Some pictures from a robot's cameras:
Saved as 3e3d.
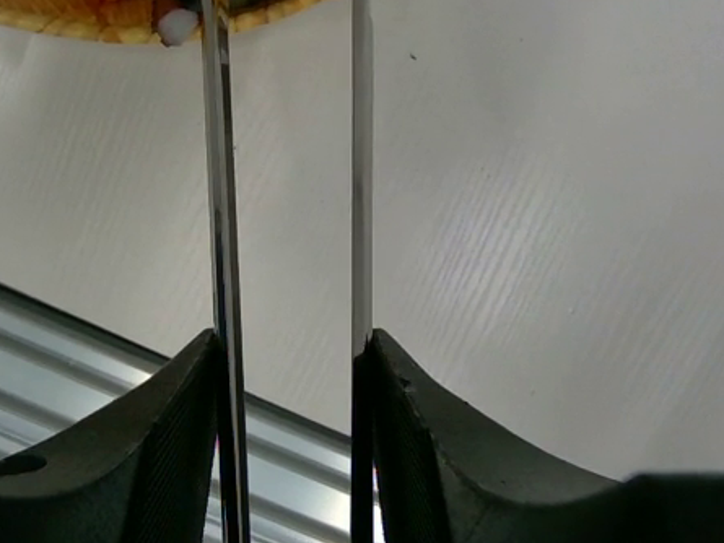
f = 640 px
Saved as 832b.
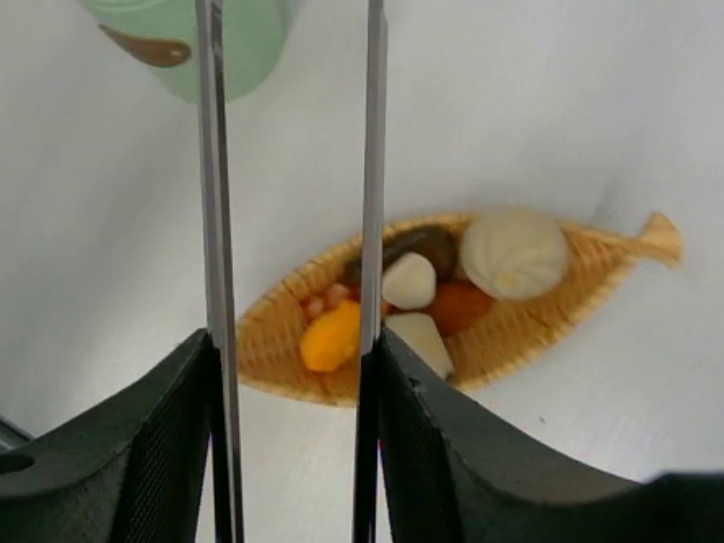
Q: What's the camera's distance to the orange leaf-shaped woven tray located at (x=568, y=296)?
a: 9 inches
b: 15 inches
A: b
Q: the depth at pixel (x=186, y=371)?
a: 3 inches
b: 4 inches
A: b
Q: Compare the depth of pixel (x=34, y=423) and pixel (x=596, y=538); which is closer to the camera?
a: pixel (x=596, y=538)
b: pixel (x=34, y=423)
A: a
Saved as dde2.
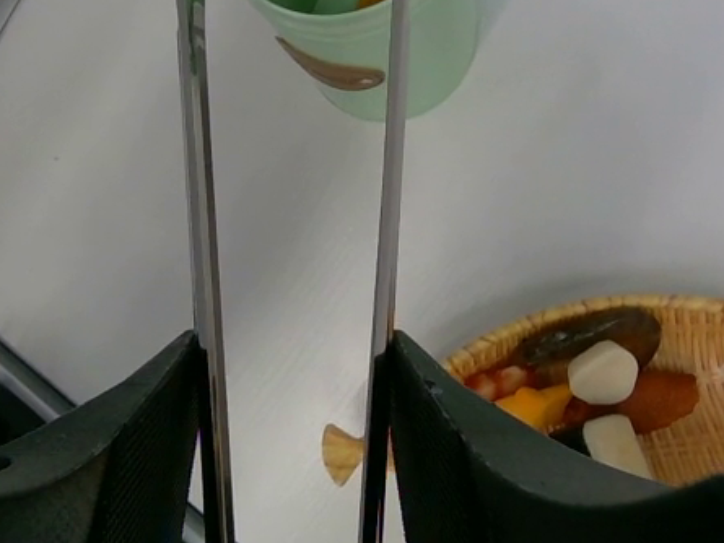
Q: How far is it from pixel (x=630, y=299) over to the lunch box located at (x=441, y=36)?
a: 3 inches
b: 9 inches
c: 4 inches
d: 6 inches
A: d
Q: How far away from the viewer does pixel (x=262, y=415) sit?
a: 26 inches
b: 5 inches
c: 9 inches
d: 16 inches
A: d
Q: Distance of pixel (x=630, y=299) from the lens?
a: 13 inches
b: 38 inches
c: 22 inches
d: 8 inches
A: a
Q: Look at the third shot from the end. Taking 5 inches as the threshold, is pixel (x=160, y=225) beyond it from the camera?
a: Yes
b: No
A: a
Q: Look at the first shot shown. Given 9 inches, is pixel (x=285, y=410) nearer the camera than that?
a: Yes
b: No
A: b
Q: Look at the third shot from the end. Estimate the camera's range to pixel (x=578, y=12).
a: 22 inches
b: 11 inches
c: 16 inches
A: b
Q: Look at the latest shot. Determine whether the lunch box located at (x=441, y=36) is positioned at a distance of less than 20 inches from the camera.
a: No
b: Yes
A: b
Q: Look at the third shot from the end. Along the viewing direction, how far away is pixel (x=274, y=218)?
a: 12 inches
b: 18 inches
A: a
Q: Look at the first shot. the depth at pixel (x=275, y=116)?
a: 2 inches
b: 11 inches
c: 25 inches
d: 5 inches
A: b
